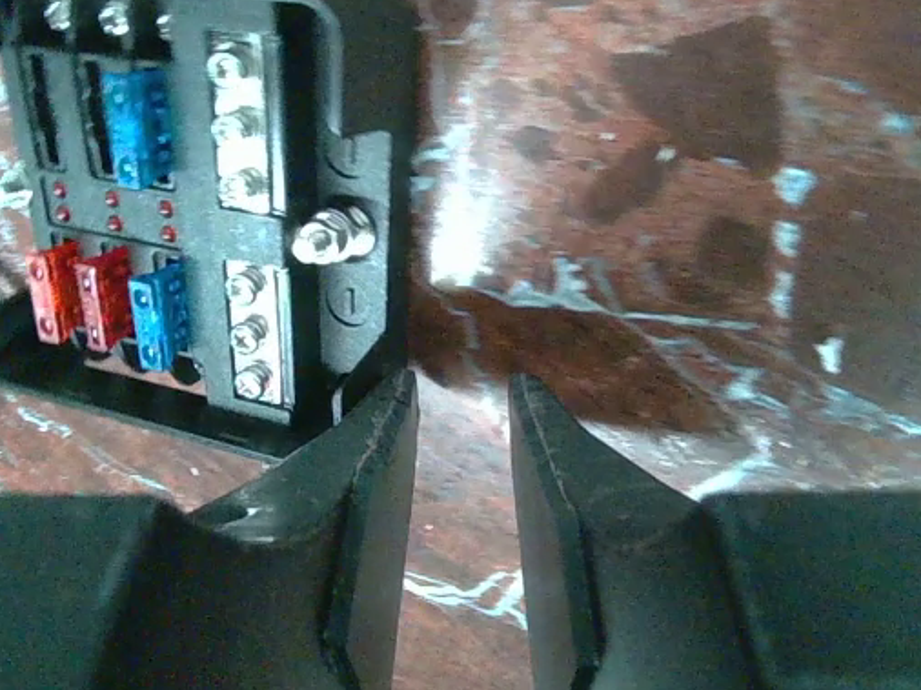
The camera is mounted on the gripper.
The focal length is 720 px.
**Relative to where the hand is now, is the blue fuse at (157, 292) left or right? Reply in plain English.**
To grasp the blue fuse at (157, 292), the jaws have to slide left.

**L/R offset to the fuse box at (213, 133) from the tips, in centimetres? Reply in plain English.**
The horizontal offset in the image from the tool tip to the fuse box at (213, 133) is 3.7 cm left.

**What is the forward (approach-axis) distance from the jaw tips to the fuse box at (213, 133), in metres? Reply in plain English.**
The gripper's remaining advance to be level with the fuse box at (213, 133) is 0.017 m.

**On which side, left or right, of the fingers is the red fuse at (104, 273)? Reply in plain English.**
In this image, the red fuse at (104, 273) sits on the gripper's left.

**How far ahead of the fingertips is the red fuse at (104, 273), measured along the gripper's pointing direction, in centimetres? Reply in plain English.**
Looking down the gripper's axis, the fingertips are behind the red fuse at (104, 273) by 1.0 cm.

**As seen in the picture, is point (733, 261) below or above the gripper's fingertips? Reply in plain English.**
In the picture, point (733, 261) is above the gripper's fingertips.

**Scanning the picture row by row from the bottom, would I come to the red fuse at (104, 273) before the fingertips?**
No.

